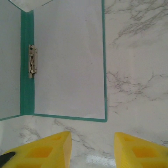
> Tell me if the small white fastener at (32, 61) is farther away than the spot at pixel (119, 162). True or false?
true
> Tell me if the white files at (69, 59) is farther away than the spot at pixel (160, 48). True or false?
true
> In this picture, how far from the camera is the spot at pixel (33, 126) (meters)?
0.391 m
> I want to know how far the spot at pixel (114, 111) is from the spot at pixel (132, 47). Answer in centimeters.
12.6 cm
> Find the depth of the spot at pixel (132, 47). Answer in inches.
10.0 in
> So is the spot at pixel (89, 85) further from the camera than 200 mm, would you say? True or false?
true
